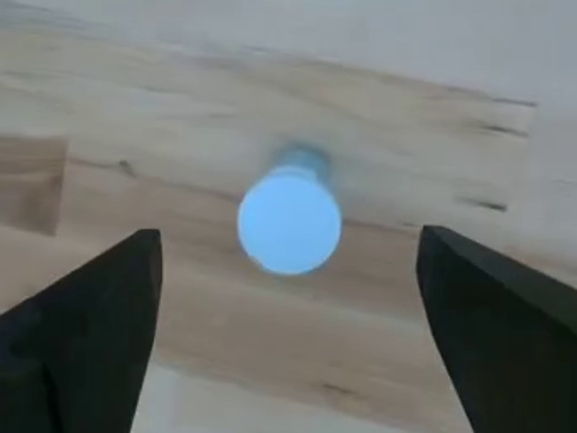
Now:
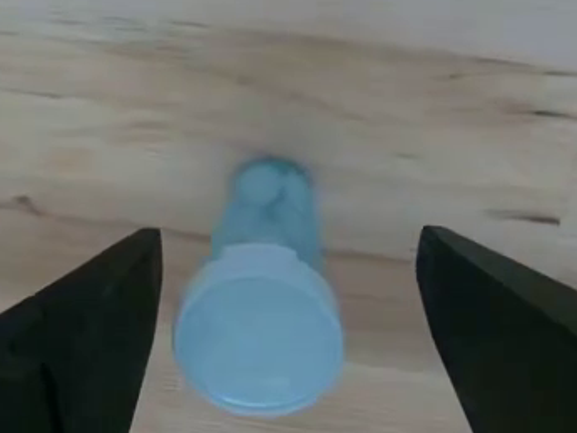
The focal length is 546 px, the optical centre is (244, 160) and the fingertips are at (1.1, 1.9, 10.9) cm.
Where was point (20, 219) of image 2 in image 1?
[120, 178]
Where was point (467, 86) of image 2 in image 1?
[440, 105]
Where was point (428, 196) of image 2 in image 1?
[414, 182]
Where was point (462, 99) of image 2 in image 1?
[437, 114]
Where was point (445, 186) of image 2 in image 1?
[426, 176]
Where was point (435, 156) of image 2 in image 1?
[420, 153]
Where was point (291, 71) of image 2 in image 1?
[321, 86]
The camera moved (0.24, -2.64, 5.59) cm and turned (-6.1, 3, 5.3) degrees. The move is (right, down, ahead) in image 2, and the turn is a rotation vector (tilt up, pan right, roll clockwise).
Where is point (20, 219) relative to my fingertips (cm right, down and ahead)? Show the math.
Match in image 1: (120, 178)
Lens distortion: small
Corrected for the turn = (120, 178) rotated by (6.1, -3, -5.3) degrees = (89, 133)
Shift in y = 133 − 219 = -86 px
Pixels from centre = 133 − 160 = -27 px
Depth = (focal length × move down − pixels from centre × move ahead) / shift = (546 × (-2.64) − (-27) × 5.59) / (-86) = (-1441.44 − (-150.93)) / (-86) = -1290.51 / (-86) = 15.0 cm
Right of the camera = (x − centre x) × depth / focal length = (20 − 244) × 15.0 / 546 = -6.2 cm
Down from the camera = (y − centre y) × depth / focal length = (219 − 160) × 15.0 / 546 = 1.6 cm
From the fingertips = (right, down, depth) − fingertips = (-6.2, 1.6, 15.0) − (1.1, 1.9, 10.9) = (-7.3, -0.3, 4.1) cm
Would the fingertips close on that exact spot? no
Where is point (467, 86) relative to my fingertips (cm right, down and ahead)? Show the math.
Match in image 1: (440, 105)
Lens distortion: small
Corrected for the turn = (440, 105) rotated by (6.1, -3, -5.3) degrees = (403, 30)
Shift in x = 403 − 467 = -64 px
Pixels from centre = 403 − 244 = 159 px
Depth = (focal length × move right − pixels from centre × move ahead) / shift = (546 × 0.24 − 159 × 5.59) / (-64) = (131.04 − 888.81) / (-64) = -757.77 / (-64) = 11.8 cm
Right of the camera = (x − centre x) × depth / focal length = (467 − 244) × 11.8 / 546 = 4.8 cm
Down from the camera = (y − centre y) × depth / focal length = (86 − 160) × 11.8 / 546 = -1.6 cm
From the fingertips = (right, down, depth) − fingertips = (4.8, -1.6, 11.8) − (1.1, 1.9, 10.9) = (3.7, -3.5, 0.9) cm
Would the fingertips close on that exact spot? no
